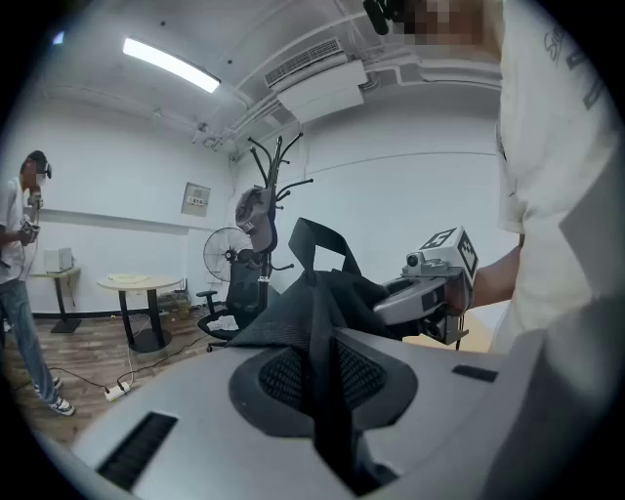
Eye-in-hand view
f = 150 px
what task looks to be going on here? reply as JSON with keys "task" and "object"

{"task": "handling a piece of fabric with hand-held grippers", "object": "dark fabric item with a strap loop"}

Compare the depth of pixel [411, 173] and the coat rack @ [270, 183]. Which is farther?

pixel [411, 173]

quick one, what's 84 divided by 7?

84 divided by 7 is 12.

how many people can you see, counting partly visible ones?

There are two people in view.

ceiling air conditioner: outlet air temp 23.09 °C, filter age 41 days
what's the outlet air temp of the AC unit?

23.09 °C

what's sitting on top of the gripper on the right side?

A white block with black-and-white square markers is on top of it.

